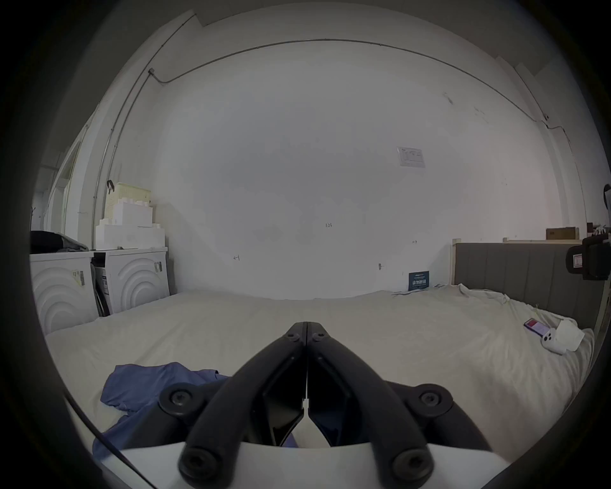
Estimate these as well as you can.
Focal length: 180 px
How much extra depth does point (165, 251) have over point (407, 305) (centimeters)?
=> 32.2
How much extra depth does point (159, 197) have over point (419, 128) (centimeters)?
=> 17.6
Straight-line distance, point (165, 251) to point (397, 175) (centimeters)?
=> 181.7
